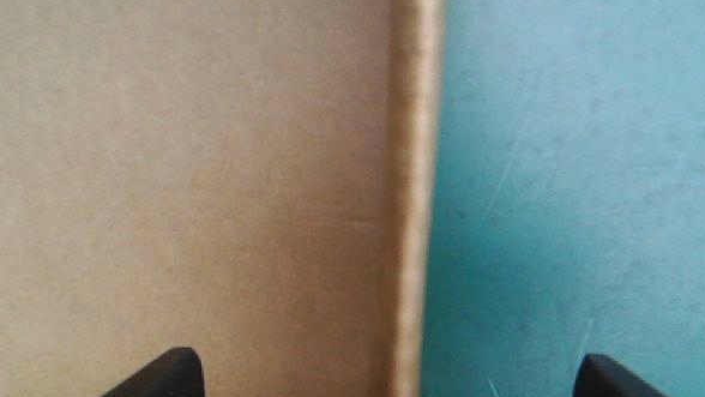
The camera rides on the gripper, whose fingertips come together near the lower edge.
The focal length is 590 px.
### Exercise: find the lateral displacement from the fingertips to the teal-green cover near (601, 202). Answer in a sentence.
I need to move sideways to line up with the teal-green cover, and the move is 5.9 cm to the right.

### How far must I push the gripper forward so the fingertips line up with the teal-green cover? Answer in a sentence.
Ignoring sideways offset, the teal-green cover is ahead of the fingertips along the gripper's pointing direction by 5.4 cm.

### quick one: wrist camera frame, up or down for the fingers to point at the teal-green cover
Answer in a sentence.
Seen from the hand camera, aiming at the teal-green cover calls for a shift up.

